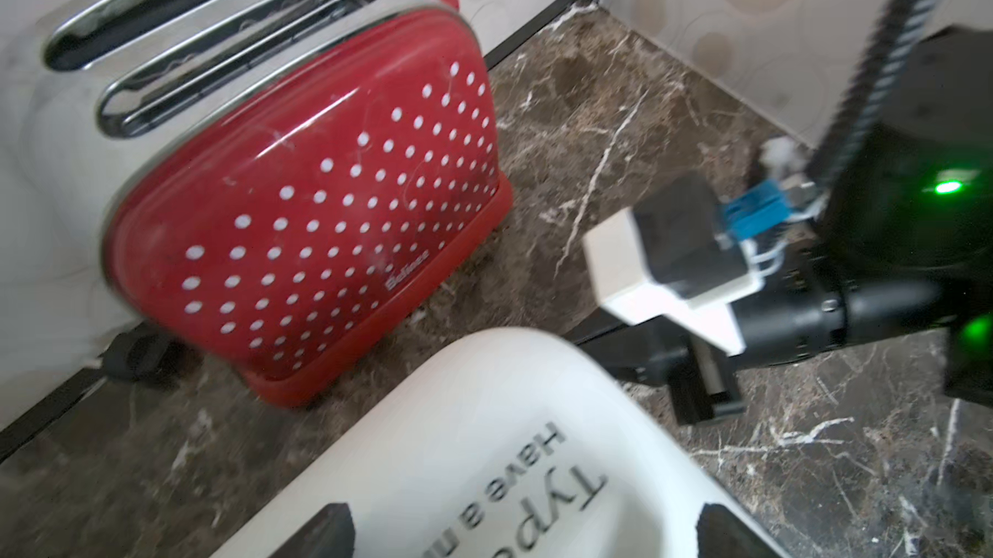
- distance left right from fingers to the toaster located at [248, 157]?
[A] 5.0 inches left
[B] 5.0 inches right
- [A]
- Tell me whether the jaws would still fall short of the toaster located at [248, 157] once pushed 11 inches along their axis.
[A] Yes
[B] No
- [B]
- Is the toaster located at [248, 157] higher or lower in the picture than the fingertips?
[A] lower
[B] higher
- [B]
